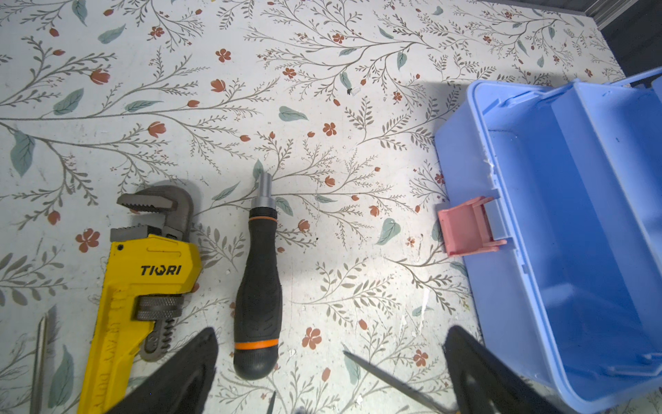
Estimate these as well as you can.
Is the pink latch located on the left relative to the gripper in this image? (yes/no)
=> no
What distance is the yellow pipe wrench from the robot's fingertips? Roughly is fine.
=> 16 centimeters
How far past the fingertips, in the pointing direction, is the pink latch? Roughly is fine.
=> 14 centimeters
